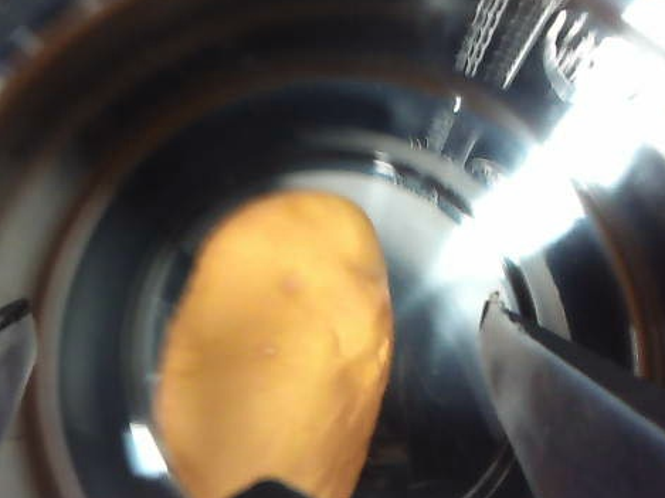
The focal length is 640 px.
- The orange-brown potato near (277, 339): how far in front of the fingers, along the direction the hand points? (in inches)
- roughly 0.4 inches
